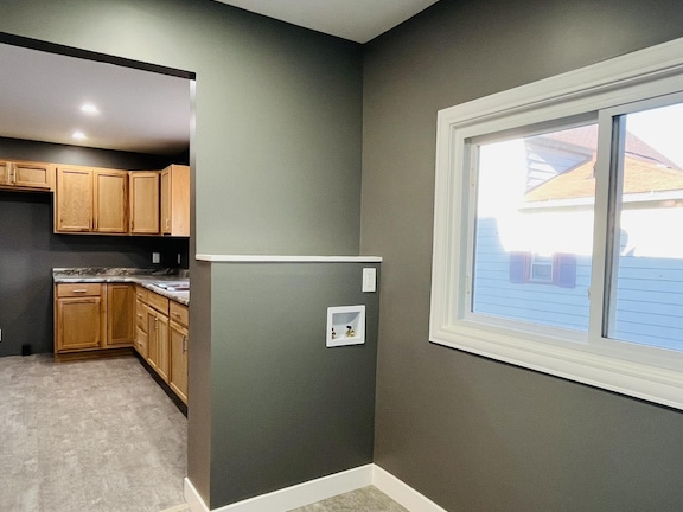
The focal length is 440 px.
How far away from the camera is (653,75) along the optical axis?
4.48 ft

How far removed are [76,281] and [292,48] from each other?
3951 millimetres

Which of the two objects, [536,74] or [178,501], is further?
[178,501]

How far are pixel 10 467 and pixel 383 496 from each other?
2.15 metres

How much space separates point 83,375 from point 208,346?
3.19 m

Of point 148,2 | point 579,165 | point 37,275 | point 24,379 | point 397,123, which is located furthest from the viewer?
point 37,275

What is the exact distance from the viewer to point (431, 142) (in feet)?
7.10

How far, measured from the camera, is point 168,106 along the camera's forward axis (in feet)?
12.3

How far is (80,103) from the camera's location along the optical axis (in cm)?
372

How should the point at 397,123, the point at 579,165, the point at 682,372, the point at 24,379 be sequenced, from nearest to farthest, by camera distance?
the point at 682,372 → the point at 579,165 → the point at 397,123 → the point at 24,379

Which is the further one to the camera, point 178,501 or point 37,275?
point 37,275

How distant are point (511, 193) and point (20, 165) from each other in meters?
5.16

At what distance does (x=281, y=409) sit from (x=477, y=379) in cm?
97

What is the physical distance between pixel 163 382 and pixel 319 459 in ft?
7.69

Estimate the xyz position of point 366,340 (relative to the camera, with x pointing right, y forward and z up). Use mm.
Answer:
(143, 2457, -473)

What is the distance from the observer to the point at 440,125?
2092 millimetres

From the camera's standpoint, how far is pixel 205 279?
2.07m

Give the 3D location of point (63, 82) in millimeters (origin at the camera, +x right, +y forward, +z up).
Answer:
(-2016, 3254, 1258)

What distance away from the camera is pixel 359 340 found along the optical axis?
2.43 meters

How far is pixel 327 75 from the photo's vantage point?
2473 mm

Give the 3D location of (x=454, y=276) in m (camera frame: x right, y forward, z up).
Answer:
(0.53, 2.06, -0.10)

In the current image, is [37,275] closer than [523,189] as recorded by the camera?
No

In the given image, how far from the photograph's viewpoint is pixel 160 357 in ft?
12.8
